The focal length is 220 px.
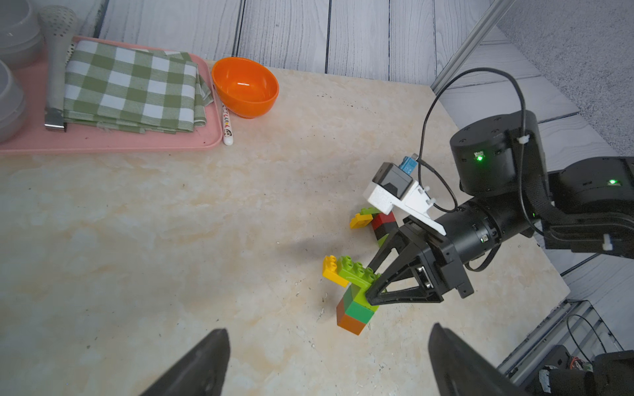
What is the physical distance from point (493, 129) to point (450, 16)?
67.7 centimetres

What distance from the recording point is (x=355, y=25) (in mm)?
554

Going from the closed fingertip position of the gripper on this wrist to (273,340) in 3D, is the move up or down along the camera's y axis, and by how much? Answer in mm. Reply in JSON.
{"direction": "down", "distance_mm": 103}

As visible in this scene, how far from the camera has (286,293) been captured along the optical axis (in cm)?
30.8

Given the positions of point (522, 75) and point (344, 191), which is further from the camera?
point (522, 75)

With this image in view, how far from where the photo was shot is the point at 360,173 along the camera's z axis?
0.465 metres

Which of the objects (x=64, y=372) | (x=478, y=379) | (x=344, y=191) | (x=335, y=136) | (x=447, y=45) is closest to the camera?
(x=478, y=379)

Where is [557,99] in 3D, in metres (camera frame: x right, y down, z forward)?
(0.564, -0.252, 0.538)

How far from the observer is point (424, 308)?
1.236ft

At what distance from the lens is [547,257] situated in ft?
1.885

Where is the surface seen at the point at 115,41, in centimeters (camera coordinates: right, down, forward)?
(-33.8, -25.5, 35.8)

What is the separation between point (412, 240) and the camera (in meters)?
0.232

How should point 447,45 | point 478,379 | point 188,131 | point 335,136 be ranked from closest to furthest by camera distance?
point 478,379 < point 188,131 < point 335,136 < point 447,45

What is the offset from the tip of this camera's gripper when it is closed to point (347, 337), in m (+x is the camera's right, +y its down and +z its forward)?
(0.032, 0.118, 0.217)

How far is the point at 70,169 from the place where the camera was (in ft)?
0.910

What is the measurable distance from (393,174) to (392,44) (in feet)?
1.905

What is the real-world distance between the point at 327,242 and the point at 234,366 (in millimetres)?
195

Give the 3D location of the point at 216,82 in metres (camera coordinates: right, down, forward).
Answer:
(-0.174, -0.191, 0.356)

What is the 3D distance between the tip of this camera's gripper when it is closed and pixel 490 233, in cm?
21.1

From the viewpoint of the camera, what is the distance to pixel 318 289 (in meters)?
0.327

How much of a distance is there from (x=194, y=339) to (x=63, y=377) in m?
0.106

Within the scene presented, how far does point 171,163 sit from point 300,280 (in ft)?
0.821

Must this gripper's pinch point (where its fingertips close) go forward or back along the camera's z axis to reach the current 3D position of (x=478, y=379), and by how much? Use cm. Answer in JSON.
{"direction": "back", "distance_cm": 3.0}

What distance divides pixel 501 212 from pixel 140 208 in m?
0.422

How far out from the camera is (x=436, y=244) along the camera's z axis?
212 mm

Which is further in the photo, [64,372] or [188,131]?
[188,131]
